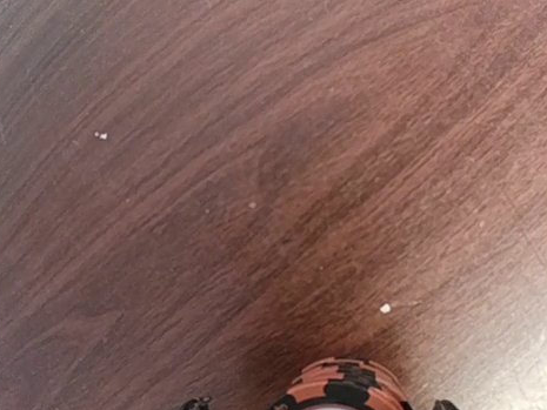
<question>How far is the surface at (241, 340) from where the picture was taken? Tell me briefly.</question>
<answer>Seen from the camera, the surface at (241, 340) lies at a depth of 11.6 cm.</answer>
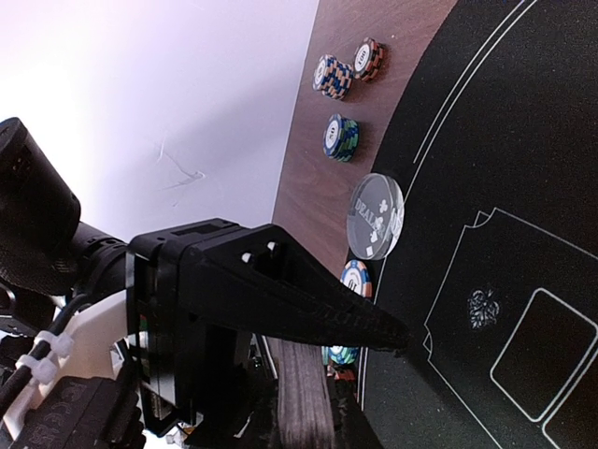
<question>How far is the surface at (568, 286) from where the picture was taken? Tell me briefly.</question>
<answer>Seen from the camera, the surface at (568, 286) lies at a depth of 8.5 cm.</answer>
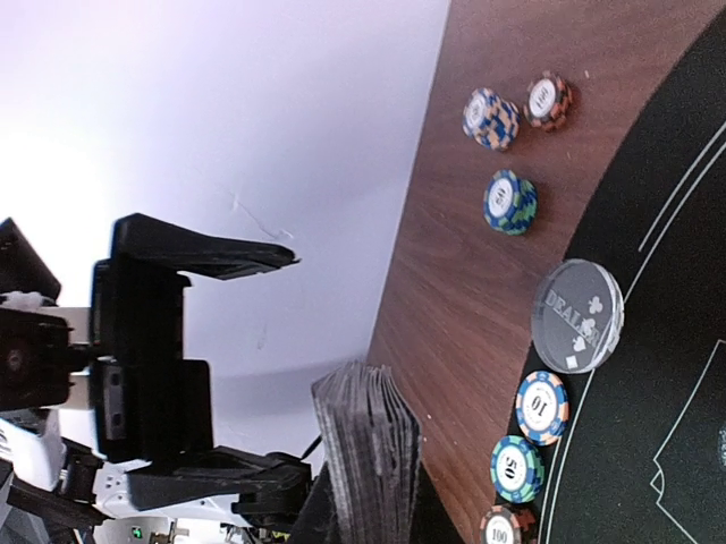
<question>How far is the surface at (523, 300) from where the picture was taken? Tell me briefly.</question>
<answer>Seen from the camera, the surface at (523, 300) lies at a depth of 23.6 cm.</answer>
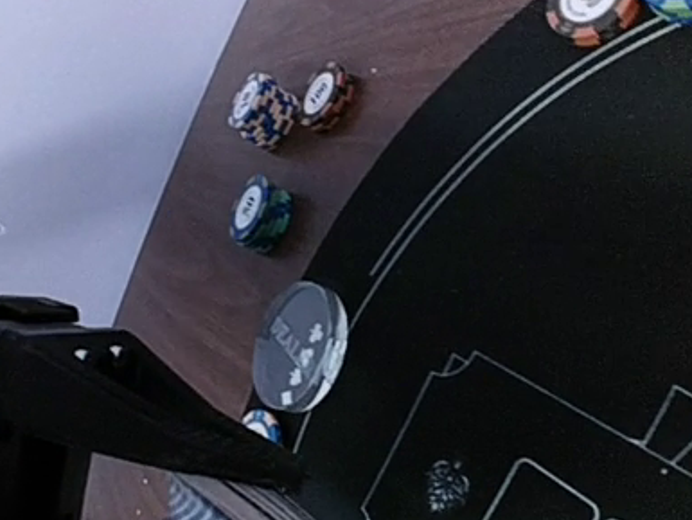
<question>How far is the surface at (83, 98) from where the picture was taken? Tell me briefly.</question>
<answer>Seen from the camera, the surface at (83, 98) lies at a depth of 53.8 cm.</answer>
